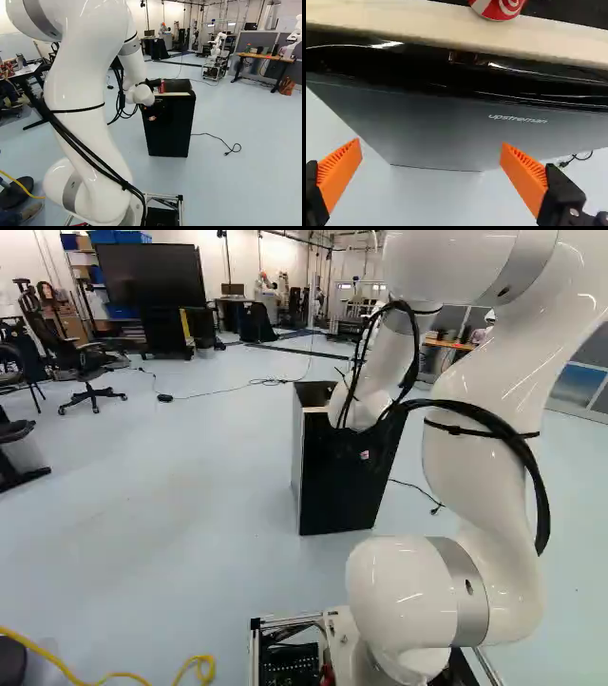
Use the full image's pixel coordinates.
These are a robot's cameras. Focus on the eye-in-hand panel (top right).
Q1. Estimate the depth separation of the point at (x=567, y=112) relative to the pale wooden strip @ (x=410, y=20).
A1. roughly 40 mm

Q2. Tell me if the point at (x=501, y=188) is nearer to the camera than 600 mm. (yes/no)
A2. no

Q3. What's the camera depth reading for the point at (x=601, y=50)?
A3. roughly 200 mm

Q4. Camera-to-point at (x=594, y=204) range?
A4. roughly 1021 mm

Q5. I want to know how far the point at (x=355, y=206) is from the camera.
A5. roughly 723 mm

